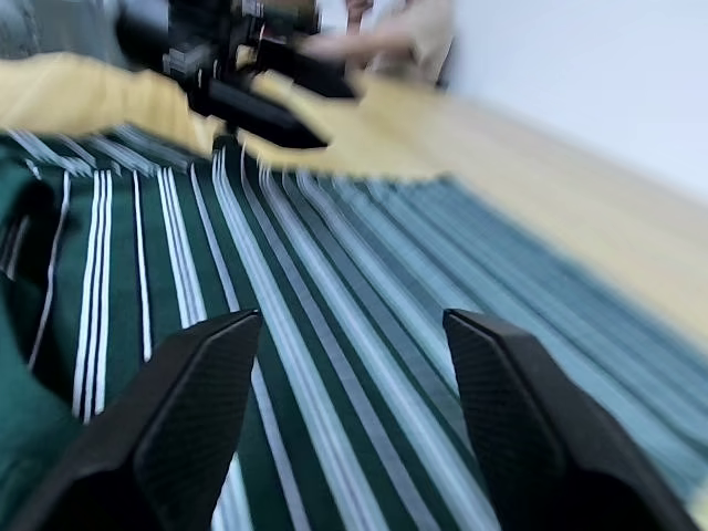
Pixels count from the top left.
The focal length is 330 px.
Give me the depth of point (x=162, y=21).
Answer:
193 mm
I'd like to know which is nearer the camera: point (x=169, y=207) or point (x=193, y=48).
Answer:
point (x=193, y=48)
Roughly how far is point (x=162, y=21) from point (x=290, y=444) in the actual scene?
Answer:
241 mm
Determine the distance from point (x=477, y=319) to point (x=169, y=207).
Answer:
232 mm
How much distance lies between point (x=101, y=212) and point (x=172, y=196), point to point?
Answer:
47 mm
